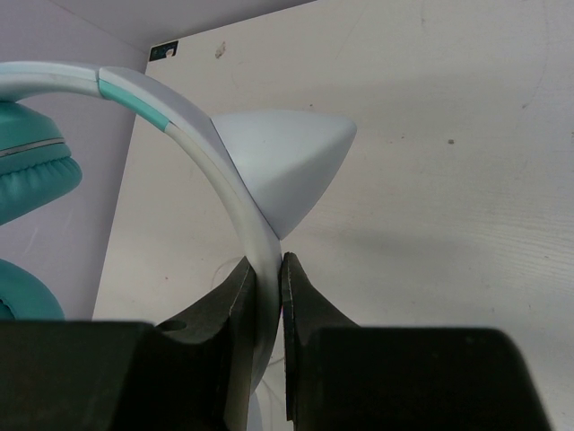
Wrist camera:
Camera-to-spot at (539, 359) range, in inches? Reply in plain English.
I'd estimate 12.4 inches.

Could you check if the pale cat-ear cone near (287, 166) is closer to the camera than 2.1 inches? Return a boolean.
False

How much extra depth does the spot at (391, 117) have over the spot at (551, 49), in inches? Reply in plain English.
By about 3.6 inches.

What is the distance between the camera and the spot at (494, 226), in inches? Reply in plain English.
Roughly 13.8 inches.

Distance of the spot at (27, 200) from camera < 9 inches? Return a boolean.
True

